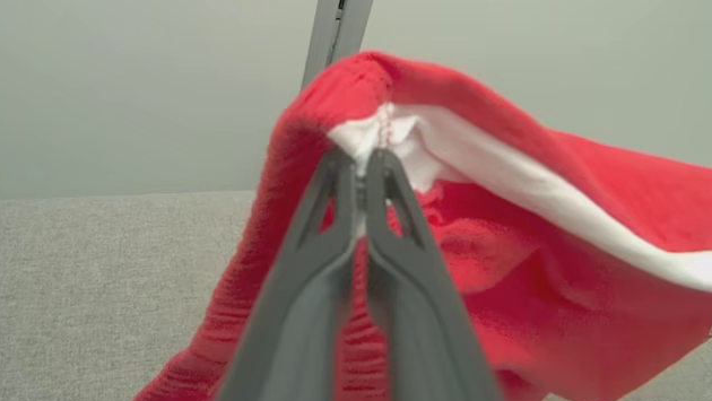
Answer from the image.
How far does the camera sit from the spot at [637, 97] in centimetres?

101.4 centimetres

What's the depth of the spot at [587, 66] in this frame in centimetres?

92.9 centimetres

I wonder if the spot at [569, 221] is further away from the camera than the spot at [34, 24]. Answer yes or no.

no

How far off is the spot at [57, 140] from whoever took this picture in centimetres?

72.2 centimetres

